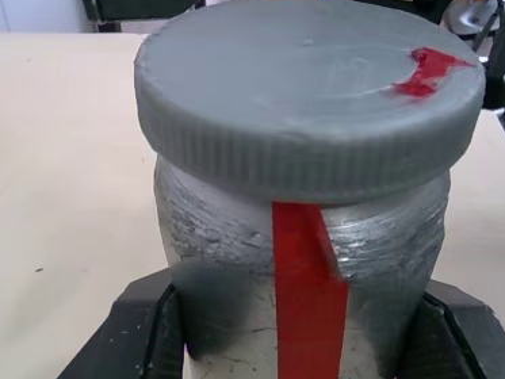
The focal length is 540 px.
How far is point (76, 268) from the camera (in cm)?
29.8
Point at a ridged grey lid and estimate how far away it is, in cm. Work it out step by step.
Position in the image: (271, 98)
Edges: (137, 100), (481, 100)
Size in pixels = 481 - 137 = 344 px
Physical size ≈ 4.3 cm
Depth = focal length × physical size / size in pixels = 540 × 4.3 / 344 = 6.8 cm
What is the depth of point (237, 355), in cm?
7.9
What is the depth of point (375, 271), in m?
0.068
